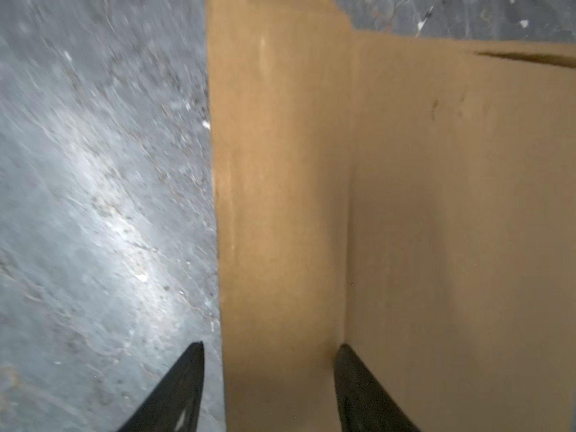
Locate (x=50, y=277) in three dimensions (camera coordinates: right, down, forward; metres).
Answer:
(-0.132, 0.032, 0.125)

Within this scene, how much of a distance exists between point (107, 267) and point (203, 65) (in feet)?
0.39

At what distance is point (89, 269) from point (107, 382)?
0.07 meters

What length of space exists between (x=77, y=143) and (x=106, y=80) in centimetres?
3.5

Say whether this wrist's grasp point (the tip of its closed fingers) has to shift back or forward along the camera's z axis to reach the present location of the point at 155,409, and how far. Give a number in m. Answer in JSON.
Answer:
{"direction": "back", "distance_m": 0.034}

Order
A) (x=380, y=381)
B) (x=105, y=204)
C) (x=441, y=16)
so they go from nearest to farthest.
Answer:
(x=380, y=381) < (x=105, y=204) < (x=441, y=16)

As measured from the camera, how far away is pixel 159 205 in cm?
13.4

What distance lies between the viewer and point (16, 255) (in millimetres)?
119

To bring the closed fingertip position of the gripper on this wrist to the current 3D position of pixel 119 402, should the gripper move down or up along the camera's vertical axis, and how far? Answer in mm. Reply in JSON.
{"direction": "down", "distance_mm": 57}

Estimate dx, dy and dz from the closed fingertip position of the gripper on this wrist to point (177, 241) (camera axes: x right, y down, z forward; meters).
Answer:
(-0.057, -0.036, 0.045)

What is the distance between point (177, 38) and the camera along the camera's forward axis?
0.13m

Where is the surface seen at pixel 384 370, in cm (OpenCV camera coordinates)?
(4.1, 6.2, 10.7)

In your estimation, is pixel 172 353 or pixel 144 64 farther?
pixel 172 353

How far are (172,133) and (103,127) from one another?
3.5 centimetres

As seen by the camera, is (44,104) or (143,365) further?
(143,365)

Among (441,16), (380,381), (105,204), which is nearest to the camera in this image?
(380,381)

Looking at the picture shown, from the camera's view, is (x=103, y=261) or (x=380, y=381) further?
(x=103, y=261)

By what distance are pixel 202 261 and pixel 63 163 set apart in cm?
8.8

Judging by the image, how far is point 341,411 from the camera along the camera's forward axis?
3.37 inches

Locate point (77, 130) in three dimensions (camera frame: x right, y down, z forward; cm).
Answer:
(-11.1, -4.2, 12.0)

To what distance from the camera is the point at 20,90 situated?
0.366 ft

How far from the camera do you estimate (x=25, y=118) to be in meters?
0.11

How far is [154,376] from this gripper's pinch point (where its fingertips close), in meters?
0.10

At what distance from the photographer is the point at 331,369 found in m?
0.09

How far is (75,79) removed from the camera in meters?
0.12

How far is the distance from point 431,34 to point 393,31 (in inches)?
1.04

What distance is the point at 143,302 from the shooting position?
0.453 ft
